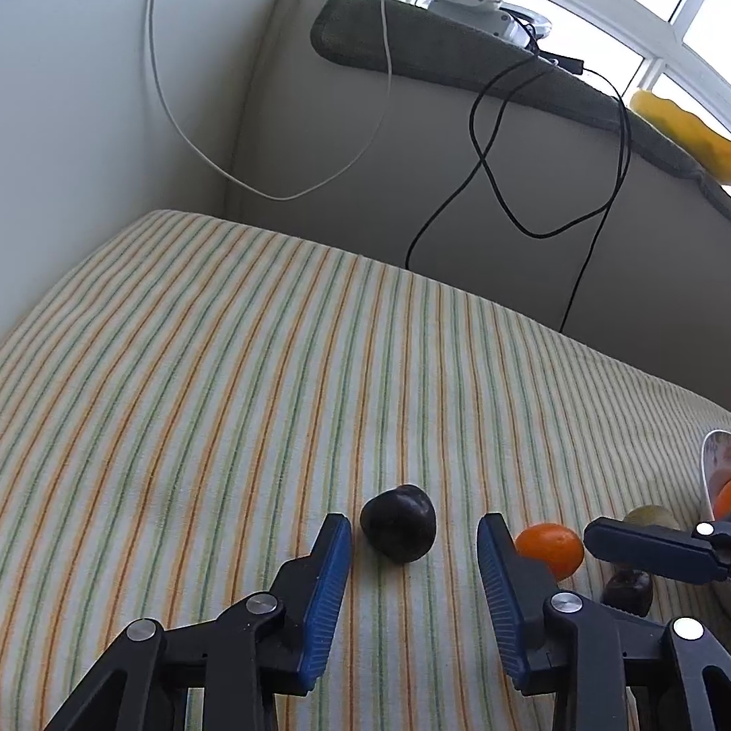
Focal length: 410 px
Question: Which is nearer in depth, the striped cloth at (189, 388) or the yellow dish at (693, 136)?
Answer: The striped cloth

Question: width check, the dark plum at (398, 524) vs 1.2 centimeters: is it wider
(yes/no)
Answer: Yes

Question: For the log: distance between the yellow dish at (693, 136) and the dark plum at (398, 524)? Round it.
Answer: 52 centimeters

